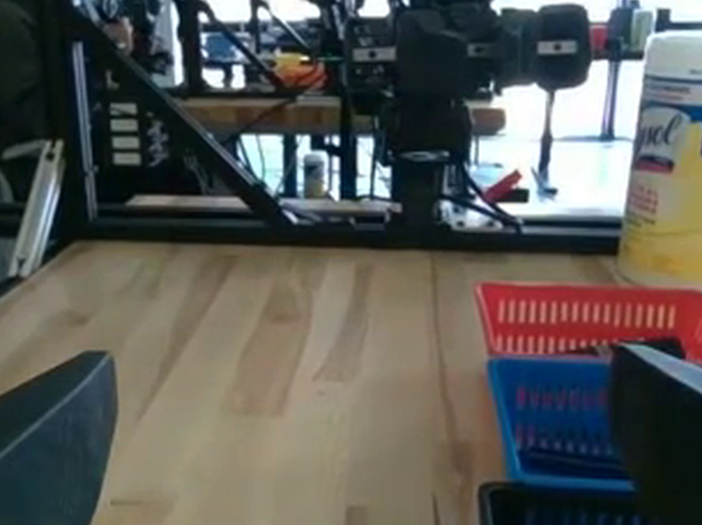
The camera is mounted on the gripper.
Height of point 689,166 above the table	10.8 cm
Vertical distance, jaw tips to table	19.3 cm
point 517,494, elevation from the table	5.3 cm
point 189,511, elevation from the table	0.0 cm
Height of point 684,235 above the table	5.0 cm
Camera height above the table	24.8 cm
